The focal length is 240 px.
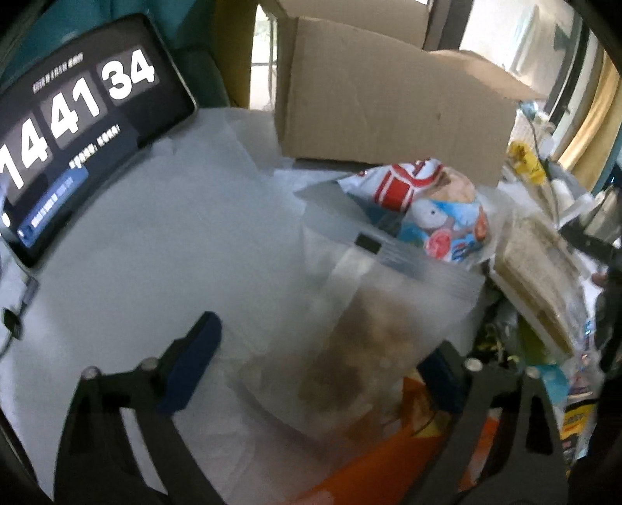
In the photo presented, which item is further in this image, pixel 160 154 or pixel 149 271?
pixel 160 154

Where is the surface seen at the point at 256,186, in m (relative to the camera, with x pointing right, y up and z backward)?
(-0.041, 0.052, -0.181)

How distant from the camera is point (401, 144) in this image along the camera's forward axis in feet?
0.555

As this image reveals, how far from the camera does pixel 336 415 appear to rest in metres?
0.092

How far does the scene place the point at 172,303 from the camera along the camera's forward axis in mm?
118

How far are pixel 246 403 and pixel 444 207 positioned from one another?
0.146 meters

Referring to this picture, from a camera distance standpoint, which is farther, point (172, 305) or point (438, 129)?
point (438, 129)

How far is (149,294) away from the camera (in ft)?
0.386

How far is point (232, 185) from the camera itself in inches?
7.02

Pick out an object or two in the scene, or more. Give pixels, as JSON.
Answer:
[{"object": "clear plastic zip bag", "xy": [362, 330]}, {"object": "flat rectangular tablet clock", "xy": [74, 128]}, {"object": "glossy foil snack packet", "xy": [350, 474]}]

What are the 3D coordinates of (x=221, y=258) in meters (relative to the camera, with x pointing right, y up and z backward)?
(-0.054, -0.004, -0.140)

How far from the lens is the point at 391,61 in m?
0.123

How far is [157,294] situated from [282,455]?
11.2 centimetres

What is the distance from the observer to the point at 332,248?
15.1 centimetres

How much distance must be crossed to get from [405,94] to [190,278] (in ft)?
0.649

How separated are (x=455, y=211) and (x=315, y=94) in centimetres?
11.6

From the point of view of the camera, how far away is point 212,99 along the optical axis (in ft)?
0.844

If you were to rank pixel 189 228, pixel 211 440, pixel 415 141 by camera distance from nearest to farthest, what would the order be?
pixel 211 440
pixel 189 228
pixel 415 141
